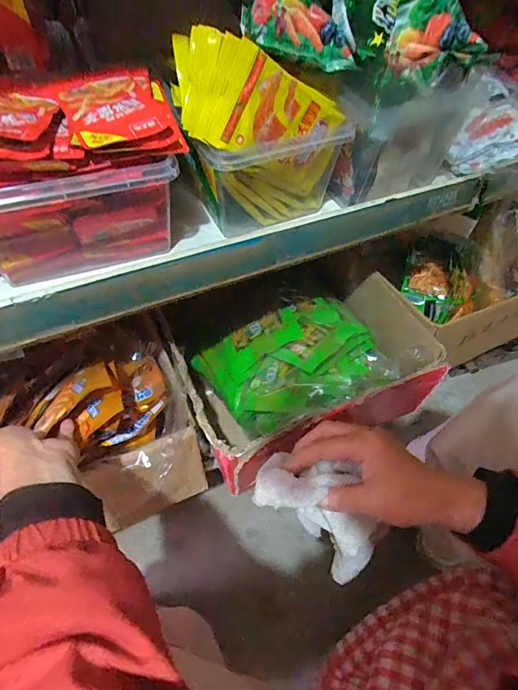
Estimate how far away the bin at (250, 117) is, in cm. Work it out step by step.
Opposite edges: (228, 31), (228, 237)
Actual span ≈ 20.5 cm
Span in the image = 237 − 31 = 206 px
Focal length ≈ 400 px
Depth = focal length × actual span / span in the image = 400 × 20.5 / 206 = 39.8 cm
